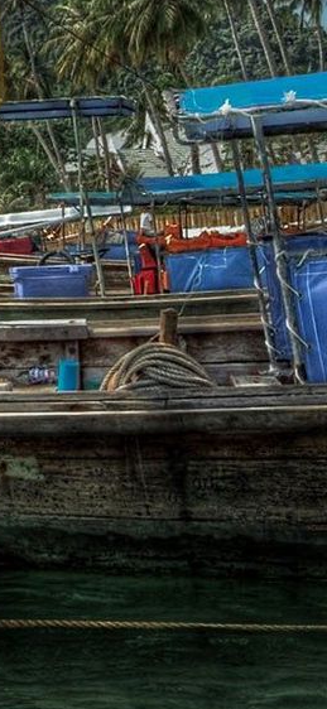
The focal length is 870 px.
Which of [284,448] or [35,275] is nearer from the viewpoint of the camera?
[284,448]

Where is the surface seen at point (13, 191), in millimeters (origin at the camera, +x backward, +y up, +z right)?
(-50127, 9601, -8846)

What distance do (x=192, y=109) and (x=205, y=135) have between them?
0.67 m

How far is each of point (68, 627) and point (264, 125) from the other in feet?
13.2

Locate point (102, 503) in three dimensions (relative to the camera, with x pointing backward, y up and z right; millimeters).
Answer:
(-5722, -931, -388)

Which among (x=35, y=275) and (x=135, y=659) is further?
(x=35, y=275)

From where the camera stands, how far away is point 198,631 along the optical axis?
516 cm

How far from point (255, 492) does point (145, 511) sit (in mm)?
707

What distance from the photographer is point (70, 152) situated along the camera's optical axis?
206ft

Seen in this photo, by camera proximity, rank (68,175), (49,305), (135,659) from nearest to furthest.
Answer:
1. (135,659)
2. (49,305)
3. (68,175)

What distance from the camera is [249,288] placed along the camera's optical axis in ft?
47.0

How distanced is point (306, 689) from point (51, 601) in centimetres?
174

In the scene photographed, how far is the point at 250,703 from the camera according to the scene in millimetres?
4507

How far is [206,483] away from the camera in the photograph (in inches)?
219

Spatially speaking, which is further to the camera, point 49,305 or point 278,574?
point 49,305

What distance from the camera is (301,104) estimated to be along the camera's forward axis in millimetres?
5775

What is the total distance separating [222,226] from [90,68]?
10.3m

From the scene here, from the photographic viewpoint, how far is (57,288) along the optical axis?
14.0 metres

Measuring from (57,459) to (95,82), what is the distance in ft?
118

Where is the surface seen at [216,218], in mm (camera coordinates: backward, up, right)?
(-36834, 5818, 2277)

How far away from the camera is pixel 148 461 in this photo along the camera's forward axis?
18.3 feet

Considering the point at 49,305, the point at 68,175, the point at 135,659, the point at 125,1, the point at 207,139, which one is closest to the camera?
the point at 135,659

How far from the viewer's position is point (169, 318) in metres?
6.92
